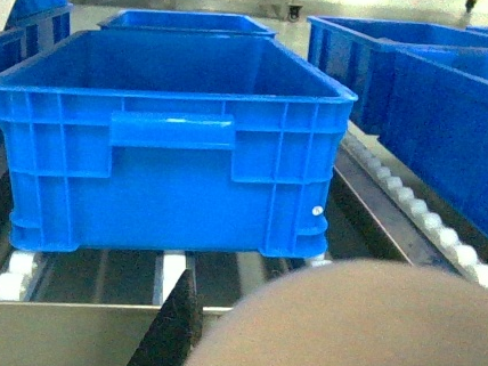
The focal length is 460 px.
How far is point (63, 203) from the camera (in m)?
0.41
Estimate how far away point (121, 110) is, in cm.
37.7
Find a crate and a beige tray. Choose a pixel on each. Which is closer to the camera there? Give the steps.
Crate: pixel (168, 137), depth ≈ 37.1 cm
Beige tray: pixel (367, 352), depth ≈ 6.1 cm
Compare the depths: 6.1 < 37.1
Closer: beige tray
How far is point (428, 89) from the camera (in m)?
0.65
